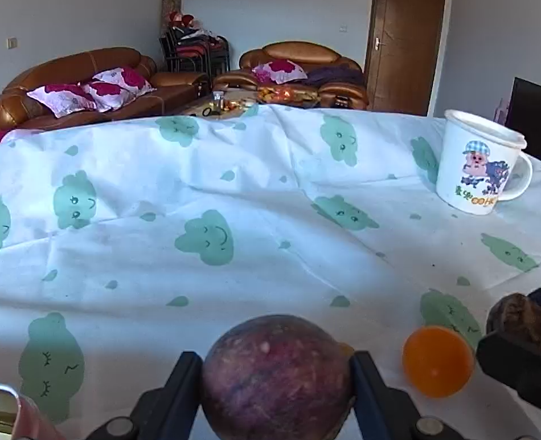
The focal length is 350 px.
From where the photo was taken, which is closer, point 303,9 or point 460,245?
point 460,245

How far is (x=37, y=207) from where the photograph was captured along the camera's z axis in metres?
0.270

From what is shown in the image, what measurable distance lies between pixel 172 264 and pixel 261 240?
0.068m

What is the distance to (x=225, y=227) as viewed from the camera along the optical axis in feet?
0.898

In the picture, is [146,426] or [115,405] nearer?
[146,426]

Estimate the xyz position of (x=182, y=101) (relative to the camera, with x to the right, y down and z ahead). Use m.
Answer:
(-0.768, -1.061, 2.899)

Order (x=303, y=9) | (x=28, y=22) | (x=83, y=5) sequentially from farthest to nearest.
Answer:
1. (x=303, y=9)
2. (x=83, y=5)
3. (x=28, y=22)

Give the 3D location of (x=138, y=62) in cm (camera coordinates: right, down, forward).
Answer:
(-130.7, -162.1, 309.2)

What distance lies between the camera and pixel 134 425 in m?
0.069

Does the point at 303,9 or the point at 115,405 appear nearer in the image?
the point at 115,405

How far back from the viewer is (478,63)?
2.618m

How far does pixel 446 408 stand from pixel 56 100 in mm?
2470

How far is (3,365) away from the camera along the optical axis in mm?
143

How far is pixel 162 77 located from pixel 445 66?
3.151 meters

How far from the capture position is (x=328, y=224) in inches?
10.80

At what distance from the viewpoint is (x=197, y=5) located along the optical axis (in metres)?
3.791

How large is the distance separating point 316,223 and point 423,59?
4.296 meters

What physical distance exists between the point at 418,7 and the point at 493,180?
422.8cm

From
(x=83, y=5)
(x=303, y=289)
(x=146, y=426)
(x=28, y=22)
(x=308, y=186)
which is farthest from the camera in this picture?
(x=83, y=5)

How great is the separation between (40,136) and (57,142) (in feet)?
0.094

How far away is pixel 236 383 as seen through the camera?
8.9cm

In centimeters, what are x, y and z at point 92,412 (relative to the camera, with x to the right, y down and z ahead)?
(-8.6, 8.8, 13.1)

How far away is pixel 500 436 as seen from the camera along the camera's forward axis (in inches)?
4.80
